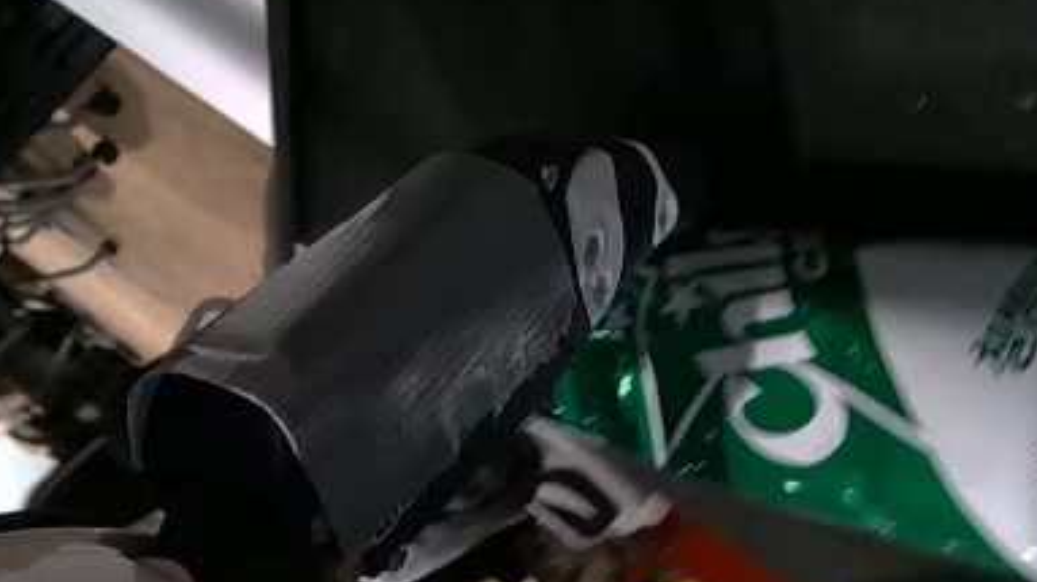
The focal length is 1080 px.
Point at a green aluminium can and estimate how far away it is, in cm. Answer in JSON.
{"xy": [1019, 410], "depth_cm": 14.1}
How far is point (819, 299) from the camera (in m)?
0.163
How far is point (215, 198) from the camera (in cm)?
263.5
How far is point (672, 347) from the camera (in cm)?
18.4
